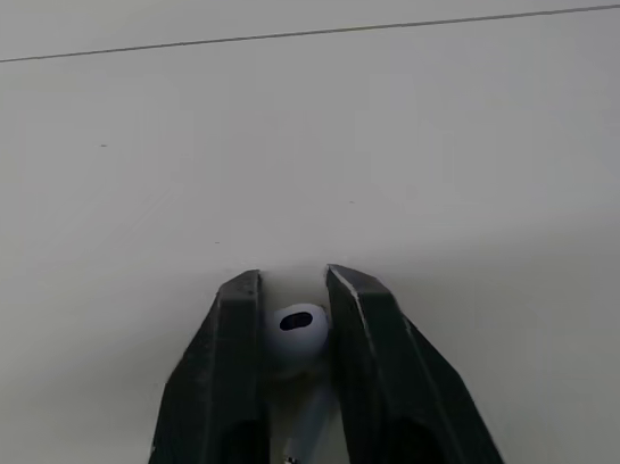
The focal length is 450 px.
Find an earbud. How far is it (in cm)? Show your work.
Position in the image: (297, 329)
Opposite edges: (291, 306), (303, 371)
Size in pixels = √((303 - 291)² + (371 - 306)²) = 66 px
True size ≈ 1.2 cm
Distance from the camera = focal length · true size / size in pixels = 450 · 1.2 / 66 = 8.2 cm
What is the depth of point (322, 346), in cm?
8.4
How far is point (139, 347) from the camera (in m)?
0.095
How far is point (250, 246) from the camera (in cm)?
11.3
